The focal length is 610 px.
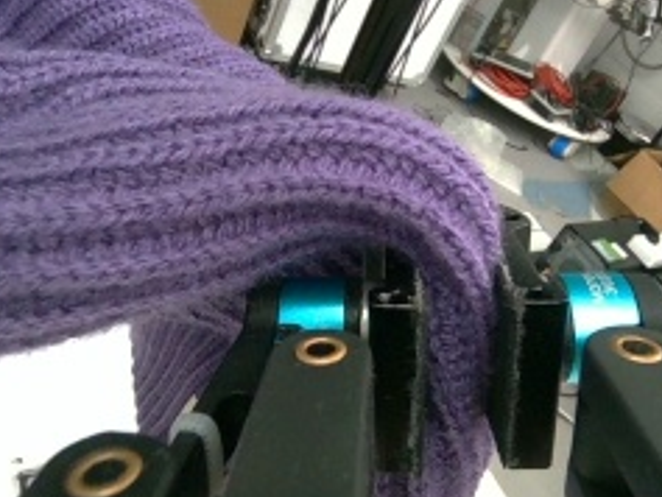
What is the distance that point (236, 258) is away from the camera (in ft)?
0.281

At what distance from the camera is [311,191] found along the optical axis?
0.268 feet

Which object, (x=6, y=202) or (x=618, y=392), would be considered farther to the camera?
(x=6, y=202)

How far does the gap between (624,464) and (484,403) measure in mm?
35

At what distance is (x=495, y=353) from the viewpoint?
0.296 feet

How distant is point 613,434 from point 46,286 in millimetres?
82

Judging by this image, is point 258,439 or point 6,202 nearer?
point 258,439

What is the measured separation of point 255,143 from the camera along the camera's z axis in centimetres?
8.2

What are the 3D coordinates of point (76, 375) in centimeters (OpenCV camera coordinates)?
(-16.6, 8.3, 41.5)

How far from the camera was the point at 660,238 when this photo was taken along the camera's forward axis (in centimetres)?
156.8

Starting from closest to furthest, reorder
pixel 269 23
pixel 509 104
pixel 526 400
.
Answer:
pixel 526 400
pixel 269 23
pixel 509 104

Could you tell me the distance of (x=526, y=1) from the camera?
2822mm

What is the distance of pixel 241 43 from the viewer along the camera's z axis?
83.75 inches

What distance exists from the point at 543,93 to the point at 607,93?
50.2 centimetres

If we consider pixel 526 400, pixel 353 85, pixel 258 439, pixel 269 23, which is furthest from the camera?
pixel 269 23

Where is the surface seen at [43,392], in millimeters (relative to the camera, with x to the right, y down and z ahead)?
(-180, 90, 399)

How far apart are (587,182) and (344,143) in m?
2.900

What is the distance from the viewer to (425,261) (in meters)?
0.087

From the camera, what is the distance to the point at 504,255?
0.301 ft

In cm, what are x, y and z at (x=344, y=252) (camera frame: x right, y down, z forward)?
(0.2, 0.1, 9.1)

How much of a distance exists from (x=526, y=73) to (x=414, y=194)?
2.981 meters

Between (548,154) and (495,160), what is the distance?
16.96 inches

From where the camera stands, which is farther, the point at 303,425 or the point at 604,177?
the point at 604,177
